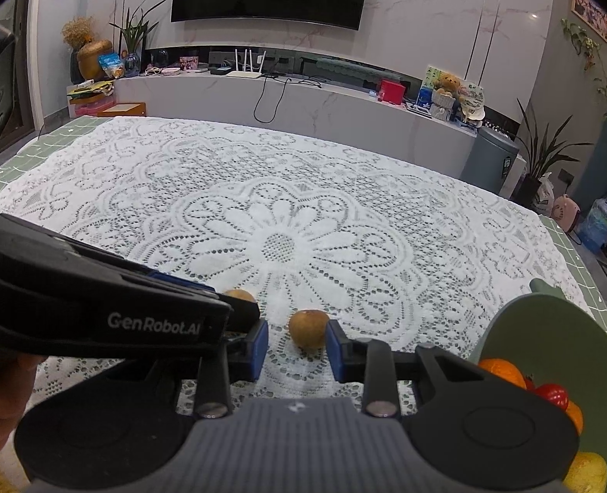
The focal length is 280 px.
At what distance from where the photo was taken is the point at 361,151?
0.462m

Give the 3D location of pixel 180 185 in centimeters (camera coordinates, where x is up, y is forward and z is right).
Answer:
(7.0, 30.6, -14.0)

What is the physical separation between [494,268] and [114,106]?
2244 mm

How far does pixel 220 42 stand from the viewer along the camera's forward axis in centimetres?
151.1

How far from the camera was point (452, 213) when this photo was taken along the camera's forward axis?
1.175 feet

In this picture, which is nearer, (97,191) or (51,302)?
(51,302)

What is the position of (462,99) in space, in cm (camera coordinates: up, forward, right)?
(89.9, 140.5, 96.5)

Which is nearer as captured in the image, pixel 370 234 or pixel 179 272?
pixel 179 272

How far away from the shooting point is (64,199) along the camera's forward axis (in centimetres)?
25.8

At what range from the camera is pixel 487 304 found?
23.5 centimetres

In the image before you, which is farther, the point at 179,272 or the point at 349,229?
the point at 349,229

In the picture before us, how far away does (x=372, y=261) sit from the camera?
0.840 ft

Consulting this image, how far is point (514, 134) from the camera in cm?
147.3

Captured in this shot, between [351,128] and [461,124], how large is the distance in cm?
68.4

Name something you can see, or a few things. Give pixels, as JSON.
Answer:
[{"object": "yellow fruit", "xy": [587, 475]}, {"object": "green bowl", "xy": [550, 329]}]

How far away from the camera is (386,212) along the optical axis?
1.067ft

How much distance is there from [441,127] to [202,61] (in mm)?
1624

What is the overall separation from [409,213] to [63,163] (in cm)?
50.9
